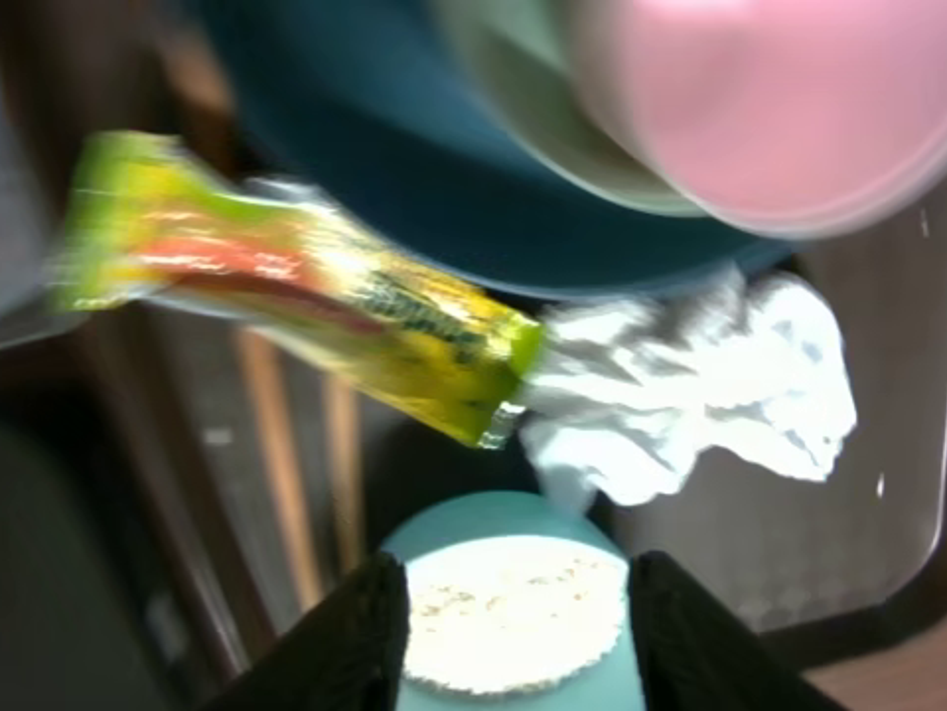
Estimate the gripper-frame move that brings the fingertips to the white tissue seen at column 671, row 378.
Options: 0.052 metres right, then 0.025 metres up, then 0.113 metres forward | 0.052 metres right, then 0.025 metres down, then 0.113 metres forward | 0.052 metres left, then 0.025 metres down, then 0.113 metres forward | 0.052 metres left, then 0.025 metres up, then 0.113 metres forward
0.052 metres right, then 0.025 metres down, then 0.113 metres forward
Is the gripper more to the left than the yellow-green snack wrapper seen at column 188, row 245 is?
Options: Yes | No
No
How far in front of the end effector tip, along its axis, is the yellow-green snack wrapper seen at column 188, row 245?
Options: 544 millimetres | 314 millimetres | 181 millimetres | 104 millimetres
104 millimetres
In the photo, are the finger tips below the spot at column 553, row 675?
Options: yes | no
no
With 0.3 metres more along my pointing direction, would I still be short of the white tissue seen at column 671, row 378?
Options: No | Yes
No
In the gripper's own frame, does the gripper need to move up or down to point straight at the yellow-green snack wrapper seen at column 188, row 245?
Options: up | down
up
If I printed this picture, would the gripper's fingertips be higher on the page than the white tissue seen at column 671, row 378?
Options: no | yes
no
